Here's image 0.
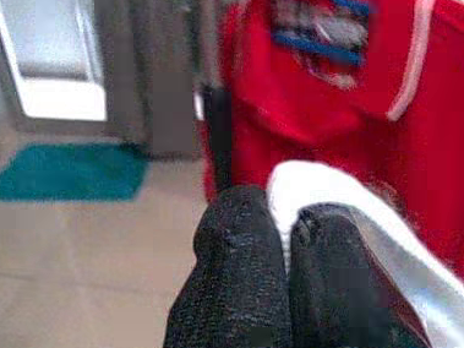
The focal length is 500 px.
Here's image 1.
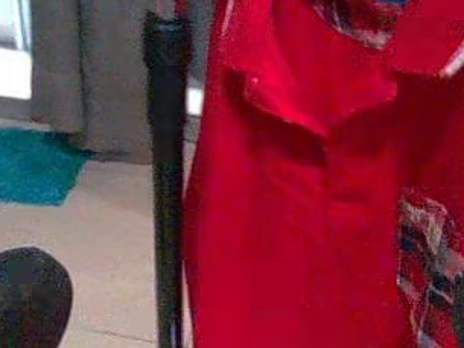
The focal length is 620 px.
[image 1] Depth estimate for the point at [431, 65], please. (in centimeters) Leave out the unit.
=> 33
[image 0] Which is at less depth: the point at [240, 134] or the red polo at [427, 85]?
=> red polo at [427, 85]
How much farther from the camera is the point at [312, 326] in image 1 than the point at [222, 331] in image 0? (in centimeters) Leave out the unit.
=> 44
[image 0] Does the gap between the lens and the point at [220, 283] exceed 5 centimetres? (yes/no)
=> yes
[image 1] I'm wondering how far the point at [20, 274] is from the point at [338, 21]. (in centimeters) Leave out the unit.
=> 35
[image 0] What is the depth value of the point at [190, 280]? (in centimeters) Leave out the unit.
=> 7
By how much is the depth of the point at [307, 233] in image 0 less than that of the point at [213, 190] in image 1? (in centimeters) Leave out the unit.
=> 42
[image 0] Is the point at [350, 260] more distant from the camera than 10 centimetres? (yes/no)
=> no
